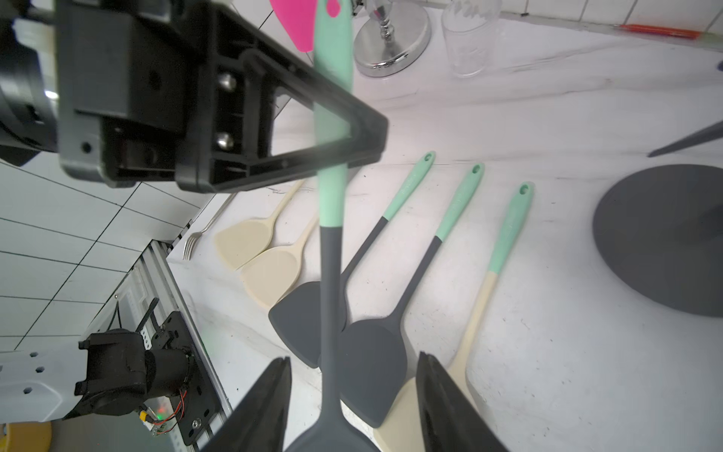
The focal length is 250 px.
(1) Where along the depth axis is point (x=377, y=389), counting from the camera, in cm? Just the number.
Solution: 28.2
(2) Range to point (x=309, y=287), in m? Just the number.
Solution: 0.365
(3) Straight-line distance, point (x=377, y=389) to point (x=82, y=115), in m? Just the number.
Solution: 0.308
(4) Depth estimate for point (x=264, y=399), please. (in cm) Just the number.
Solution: 7.2
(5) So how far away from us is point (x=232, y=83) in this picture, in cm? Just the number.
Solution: 10.1
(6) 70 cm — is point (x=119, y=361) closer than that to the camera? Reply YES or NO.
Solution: YES
